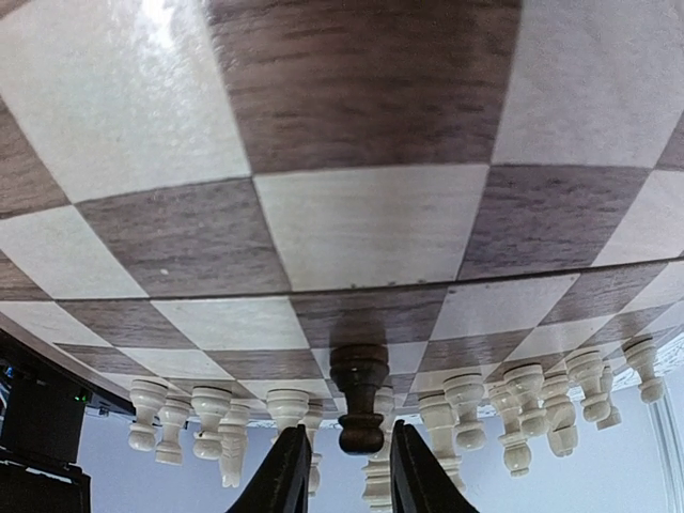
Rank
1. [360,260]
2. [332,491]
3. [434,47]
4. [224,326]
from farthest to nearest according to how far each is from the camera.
[332,491]
[224,326]
[360,260]
[434,47]

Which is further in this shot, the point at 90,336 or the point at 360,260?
the point at 90,336

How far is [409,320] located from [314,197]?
4.3cm

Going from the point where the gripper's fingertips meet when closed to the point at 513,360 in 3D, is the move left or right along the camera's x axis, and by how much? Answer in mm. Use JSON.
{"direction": "right", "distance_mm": 57}

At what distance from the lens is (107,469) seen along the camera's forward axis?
0.36 m

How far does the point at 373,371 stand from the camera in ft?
0.29

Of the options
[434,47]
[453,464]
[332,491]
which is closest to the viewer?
[434,47]

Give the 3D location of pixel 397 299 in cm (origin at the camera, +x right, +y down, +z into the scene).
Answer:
(1.0, 0.9, 7.1)

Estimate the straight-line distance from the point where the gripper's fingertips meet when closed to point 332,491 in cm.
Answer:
34.8

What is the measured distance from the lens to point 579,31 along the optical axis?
0.091ft

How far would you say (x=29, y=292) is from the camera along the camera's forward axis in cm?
6.7

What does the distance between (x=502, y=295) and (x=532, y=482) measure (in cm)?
47.0

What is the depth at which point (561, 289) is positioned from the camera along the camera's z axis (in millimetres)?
72

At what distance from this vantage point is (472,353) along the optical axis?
10.2 cm

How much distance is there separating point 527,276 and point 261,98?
0.06m

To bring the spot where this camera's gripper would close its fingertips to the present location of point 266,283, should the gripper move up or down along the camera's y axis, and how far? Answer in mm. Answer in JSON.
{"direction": "up", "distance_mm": 47}

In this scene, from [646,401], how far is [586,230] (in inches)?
4.92

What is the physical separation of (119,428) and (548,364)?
0.51 metres

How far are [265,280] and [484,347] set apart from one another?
0.228ft

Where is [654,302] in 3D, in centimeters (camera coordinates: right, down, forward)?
(9.8, 1.6, 8.5)

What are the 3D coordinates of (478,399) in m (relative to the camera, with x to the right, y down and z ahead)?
(0.049, 0.053, 0.119)

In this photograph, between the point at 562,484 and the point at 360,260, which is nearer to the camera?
the point at 360,260

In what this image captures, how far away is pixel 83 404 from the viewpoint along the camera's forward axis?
0.21m

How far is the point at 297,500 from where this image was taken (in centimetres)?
8.1

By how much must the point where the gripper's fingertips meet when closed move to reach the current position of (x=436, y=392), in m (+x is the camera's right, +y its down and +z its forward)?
(0.038, 0.006, 0.050)

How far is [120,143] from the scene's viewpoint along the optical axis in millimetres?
38
